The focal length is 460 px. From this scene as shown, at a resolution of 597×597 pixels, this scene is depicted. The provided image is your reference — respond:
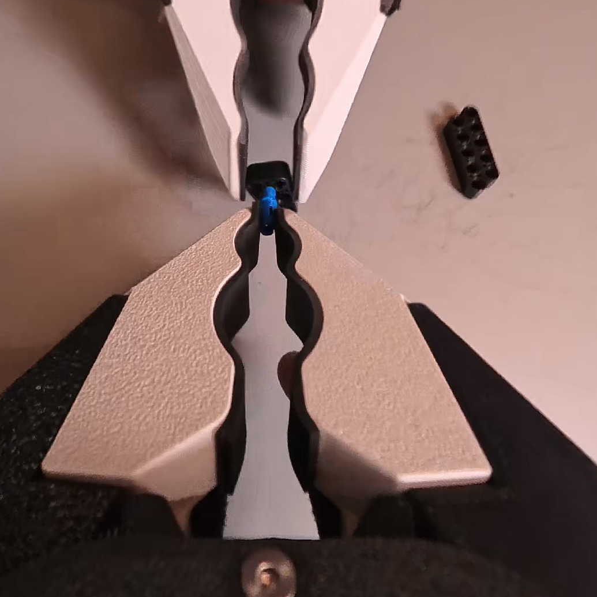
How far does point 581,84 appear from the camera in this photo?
22.6cm

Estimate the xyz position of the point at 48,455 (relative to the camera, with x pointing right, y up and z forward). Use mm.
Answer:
(-36, -21, 66)

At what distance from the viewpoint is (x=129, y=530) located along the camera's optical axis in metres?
0.060

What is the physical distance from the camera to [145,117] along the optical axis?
204 mm

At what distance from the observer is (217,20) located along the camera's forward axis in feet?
0.440

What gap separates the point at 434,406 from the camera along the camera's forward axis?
0.077m

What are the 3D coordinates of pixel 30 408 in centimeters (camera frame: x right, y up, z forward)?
(-4.2, -1.6, 7.2)

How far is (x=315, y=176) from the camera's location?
15.7 centimetres

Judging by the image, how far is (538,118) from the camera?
0.218 meters

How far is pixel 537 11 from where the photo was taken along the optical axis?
0.781 ft

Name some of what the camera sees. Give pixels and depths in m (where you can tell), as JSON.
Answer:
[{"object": "thin blue pin", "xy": [266, 210]}, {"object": "black holed beam", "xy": [470, 151], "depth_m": 0.203}]
